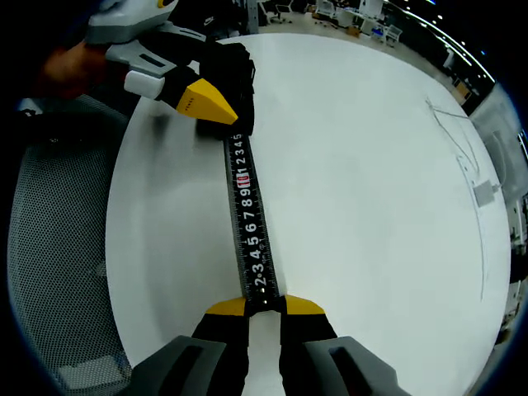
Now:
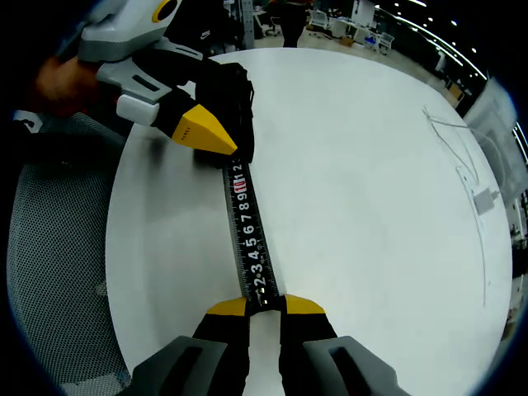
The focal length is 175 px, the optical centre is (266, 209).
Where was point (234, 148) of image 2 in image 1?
[235, 117]
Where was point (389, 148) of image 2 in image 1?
[389, 131]
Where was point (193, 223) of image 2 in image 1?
[193, 191]
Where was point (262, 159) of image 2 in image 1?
[263, 133]
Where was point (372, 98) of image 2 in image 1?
[374, 85]
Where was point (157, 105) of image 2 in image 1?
[163, 78]
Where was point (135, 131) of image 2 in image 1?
[139, 110]
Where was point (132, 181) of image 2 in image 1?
[135, 155]
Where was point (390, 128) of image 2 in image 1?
[391, 113]
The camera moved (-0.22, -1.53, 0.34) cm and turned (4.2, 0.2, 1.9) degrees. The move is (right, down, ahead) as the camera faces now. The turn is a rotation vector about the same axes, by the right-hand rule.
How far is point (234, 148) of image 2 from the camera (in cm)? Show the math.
In image 1: (235, 117)
Lens distortion: too large to triangulate
Depth ≈ 12.2 cm
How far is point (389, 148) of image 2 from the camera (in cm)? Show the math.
In image 1: (389, 131)
Lens distortion: too large to triangulate
Depth ≈ 17.7 cm
